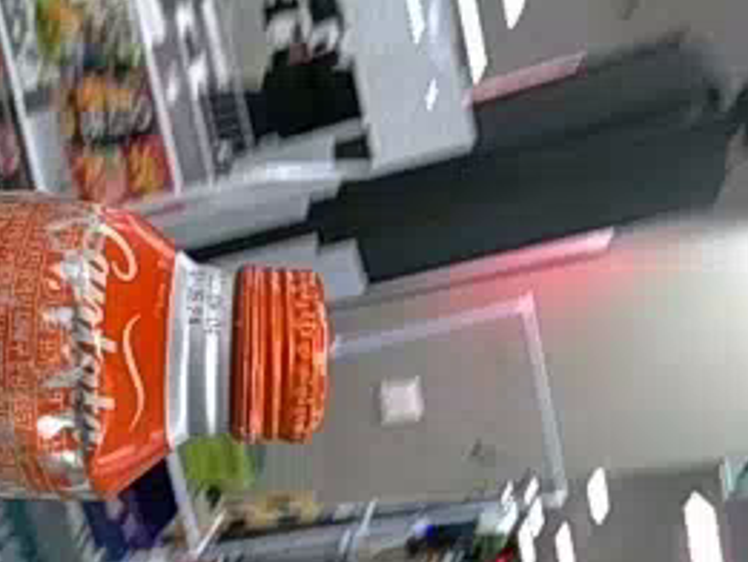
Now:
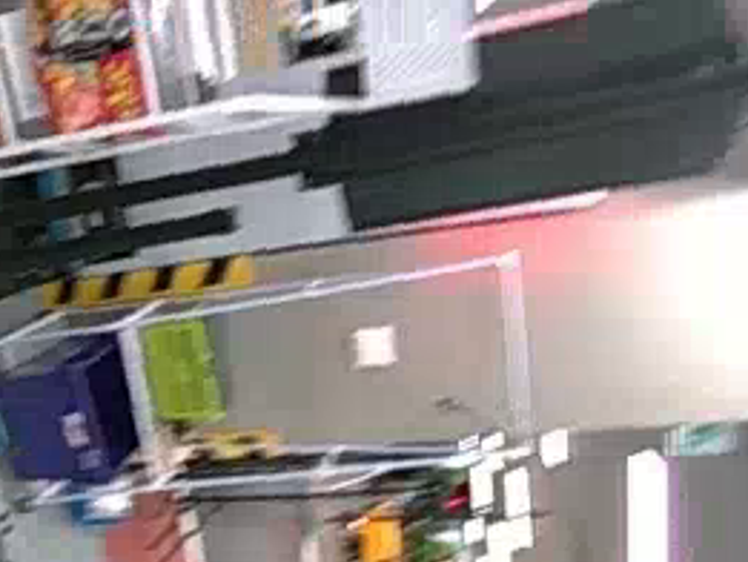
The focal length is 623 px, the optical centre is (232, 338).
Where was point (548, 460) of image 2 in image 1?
[597, 513]
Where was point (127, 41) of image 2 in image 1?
[150, 127]
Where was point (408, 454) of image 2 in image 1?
[443, 504]
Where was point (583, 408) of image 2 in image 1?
[620, 451]
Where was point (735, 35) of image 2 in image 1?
[713, 81]
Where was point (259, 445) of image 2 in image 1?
[294, 506]
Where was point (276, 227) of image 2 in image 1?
hidden
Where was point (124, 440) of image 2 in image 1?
[163, 513]
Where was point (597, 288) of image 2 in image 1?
[619, 329]
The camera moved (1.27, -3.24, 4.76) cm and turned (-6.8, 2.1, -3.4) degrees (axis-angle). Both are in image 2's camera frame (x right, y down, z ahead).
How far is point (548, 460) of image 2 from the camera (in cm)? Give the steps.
In image 1: (597, 513)
Lens distortion: small
With the camera's turn undone = (597, 513) rotated by (6.8, -2.1, 3.4) degrees = (549, 452)
Parallax in y = 452 - 460 = -8 px, too small to triangulate
Estimated depth ~ 368.2 cm
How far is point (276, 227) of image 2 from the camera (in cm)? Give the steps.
In image 1: hidden, so can't triangulate
Estimated depth ~ 204.8 cm
